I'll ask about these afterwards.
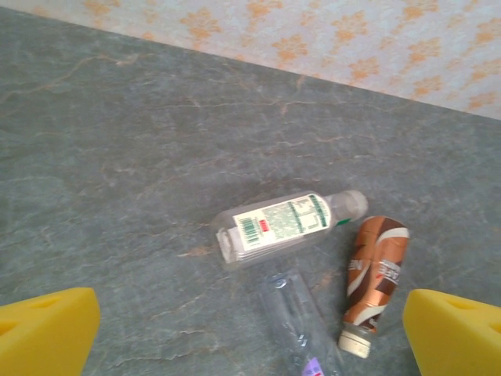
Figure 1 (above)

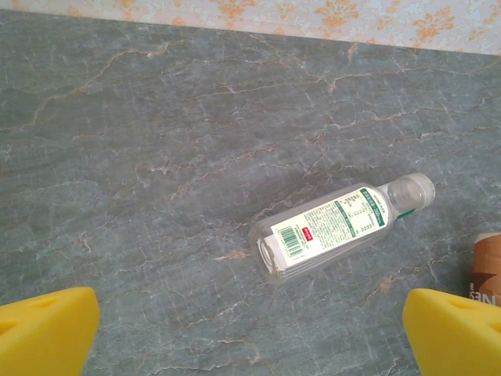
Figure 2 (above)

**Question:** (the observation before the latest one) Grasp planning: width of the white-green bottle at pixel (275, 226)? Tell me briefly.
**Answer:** For the white-green bottle at pixel (275, 226), the width is 5.2 cm.

